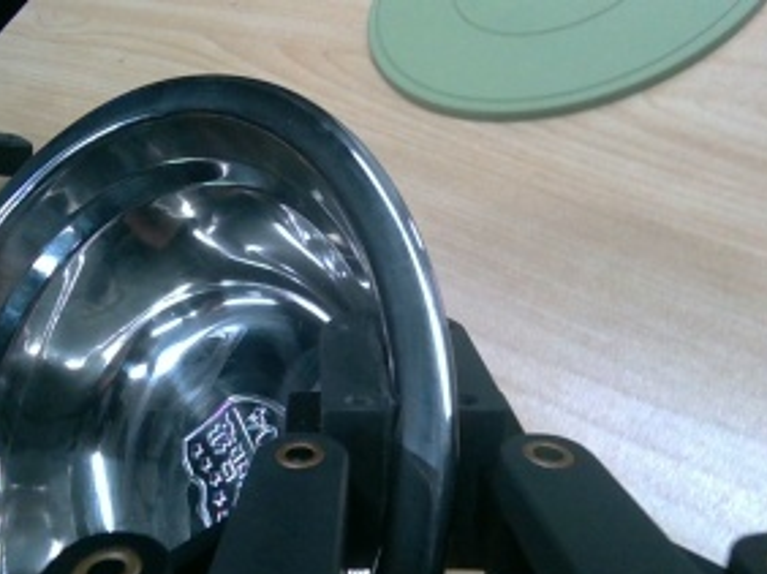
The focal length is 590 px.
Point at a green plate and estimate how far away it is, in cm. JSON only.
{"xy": [488, 58], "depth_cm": 23.2}
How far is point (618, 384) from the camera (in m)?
0.161
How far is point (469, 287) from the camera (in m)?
0.193
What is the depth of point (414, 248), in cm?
8.1
